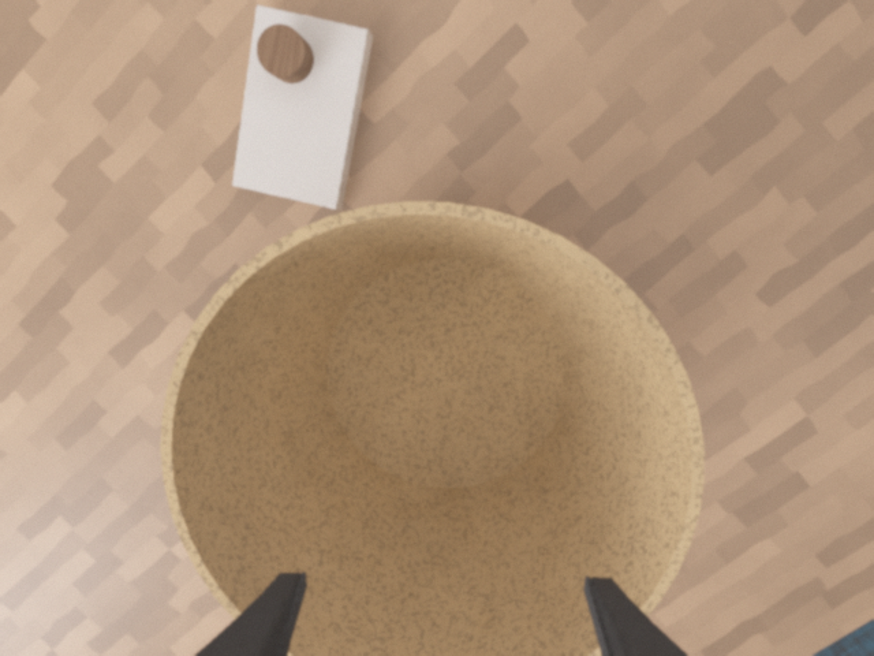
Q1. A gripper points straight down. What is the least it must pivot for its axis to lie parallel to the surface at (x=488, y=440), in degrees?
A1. 90 deg

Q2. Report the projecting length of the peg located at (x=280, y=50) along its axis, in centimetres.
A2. 1.3cm

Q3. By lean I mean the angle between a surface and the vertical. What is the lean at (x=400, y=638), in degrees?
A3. 5 deg

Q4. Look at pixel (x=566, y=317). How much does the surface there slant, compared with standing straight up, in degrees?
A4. 20 deg

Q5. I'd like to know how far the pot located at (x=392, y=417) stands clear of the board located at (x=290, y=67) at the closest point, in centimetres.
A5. 2.8cm

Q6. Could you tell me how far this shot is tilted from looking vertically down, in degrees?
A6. 13 deg

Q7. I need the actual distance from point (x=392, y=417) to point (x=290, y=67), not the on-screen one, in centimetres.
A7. 16.1cm

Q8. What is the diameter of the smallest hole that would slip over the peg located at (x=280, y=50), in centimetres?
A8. 2.0cm

